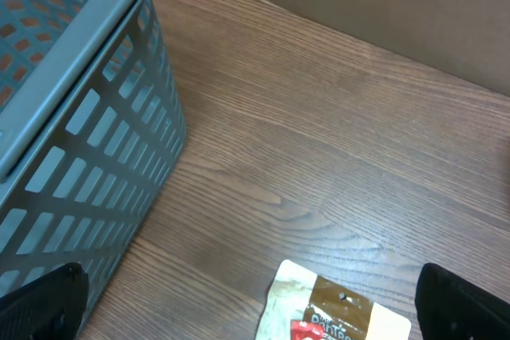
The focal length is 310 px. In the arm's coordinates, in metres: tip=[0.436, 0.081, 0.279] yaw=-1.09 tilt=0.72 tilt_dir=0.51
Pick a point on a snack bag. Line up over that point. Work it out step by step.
Snack bag: at (316, 312)
Spot straight below the gripper: (252, 263)
Gap right in the image ~ 0.071 m
Gap up in the image ~ -0.052 m
Image right, in the arm's axes = (cos(yaw), sin(yaw)) = (cos(-1.09), sin(-1.09)) = (0.462, -0.887)
Image up, in the arm's axes = (-sin(yaw), cos(yaw)) = (0.887, 0.462)
Move = gap right * image right + gap up * image up = 0.071 * (0.462, -0.887) + (-0.052) * (0.887, 0.462) = (-0.013, -0.087) m
Goal = tip + move = (0.436, 0.081) + (-0.013, -0.087) = (0.423, -0.006) m
Length of the move = sqrt((-0.013)**2 + (-0.087)**2) = 0.088 m
Lined up to begin with (within 0.02 m)? 0.088 >= 0.02, so no
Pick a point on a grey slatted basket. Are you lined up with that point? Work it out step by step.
Grey slatted basket: at (59, 175)
Spot straight below the gripper: (252, 263)
Gap right in the image ~ -0.108 m
Gap up in the image ~ 0.051 m
Image right, in the arm's axes = (cos(yaw), sin(yaw)) = (cos(-1.09), sin(-1.09)) = (0.462, -0.887)
Image up, in the arm's axes = (-sin(yaw), cos(yaw)) = (0.887, 0.462)
Move = gap right * image right + gap up * image up = -0.108 * (0.462, -0.887) + 0.051 * (0.887, 0.462) = (-0.005, 0.119) m
Goal = tip + move = (0.436, 0.081) + (-0.005, 0.119) = (0.431, 0.200) m
Length of the move = sqrt((-0.005)**2 + 0.119**2) = 0.119 m
Lined up (within 0.02 m)? 0.119 >= 0.02, so no
